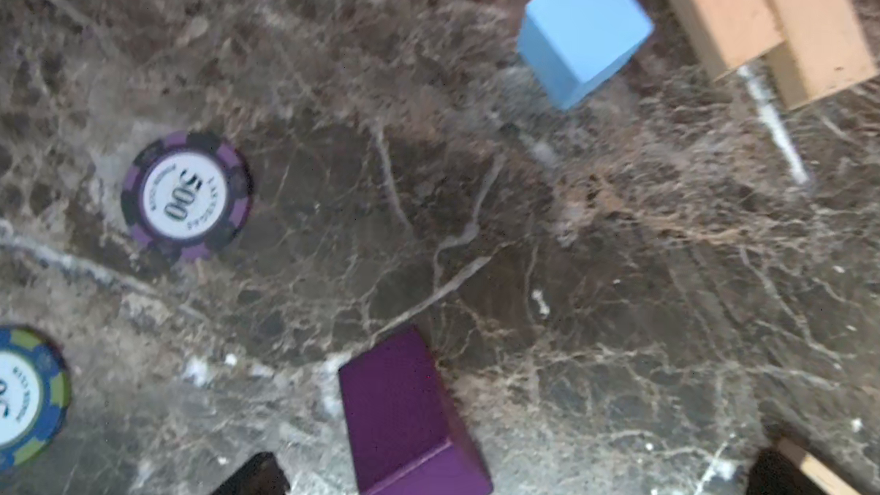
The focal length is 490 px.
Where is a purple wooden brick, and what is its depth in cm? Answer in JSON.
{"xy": [419, 469], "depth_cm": 13.5}
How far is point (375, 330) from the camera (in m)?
0.167
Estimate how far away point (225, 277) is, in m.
0.164
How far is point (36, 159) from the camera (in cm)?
16.3
